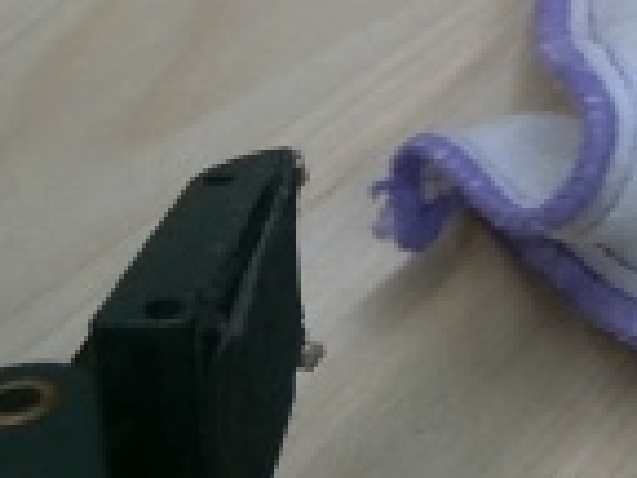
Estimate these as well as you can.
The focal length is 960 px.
Q1. between pixel <64, 334> and pixel <174, 267> which is further from camera
A1. Pixel <64, 334>.

Q2. Assess if pixel <325, 312> is at a larger distance from the camera than pixel <232, 11>.
A2. Nope.

Q3. I'm wondering how far pixel <325, 312> is from pixel <360, 263>.
A3. 0.010 m.

Q4. I want to know how far pixel <360, 263> is from the camera.
A4. 0.159 m.

Q5. Distance of pixel <590, 312> relative to pixel <64, 334>?
A5. 0.081 m.

